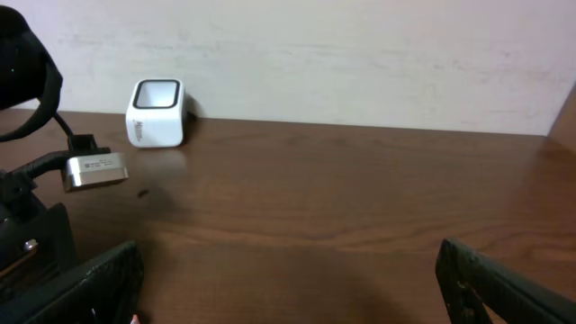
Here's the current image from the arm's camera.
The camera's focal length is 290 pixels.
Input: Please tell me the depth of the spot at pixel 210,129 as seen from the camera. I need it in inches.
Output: 22.2 in
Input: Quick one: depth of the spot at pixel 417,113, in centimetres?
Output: 57.8 cm
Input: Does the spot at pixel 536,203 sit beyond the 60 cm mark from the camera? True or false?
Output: False
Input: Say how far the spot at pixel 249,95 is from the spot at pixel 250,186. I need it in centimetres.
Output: 23.1 cm
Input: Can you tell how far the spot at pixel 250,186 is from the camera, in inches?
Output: 16.2 in
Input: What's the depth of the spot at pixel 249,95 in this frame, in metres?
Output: 0.573 m
